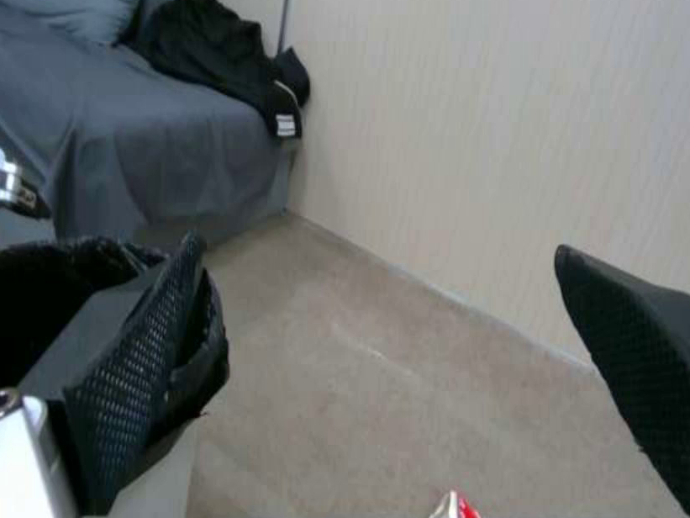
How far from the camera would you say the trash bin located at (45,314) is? 447 mm
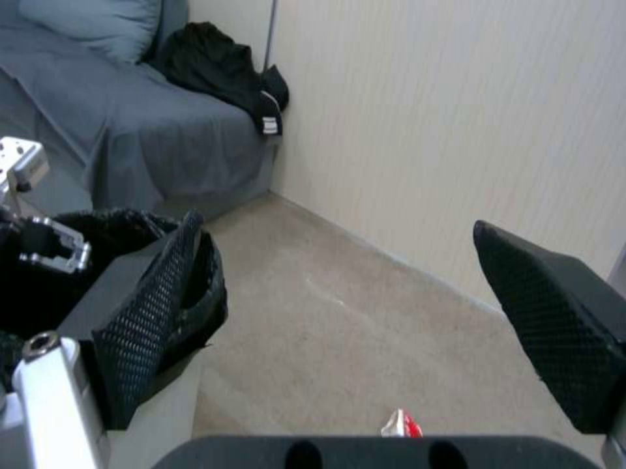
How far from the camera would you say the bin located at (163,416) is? 358 mm
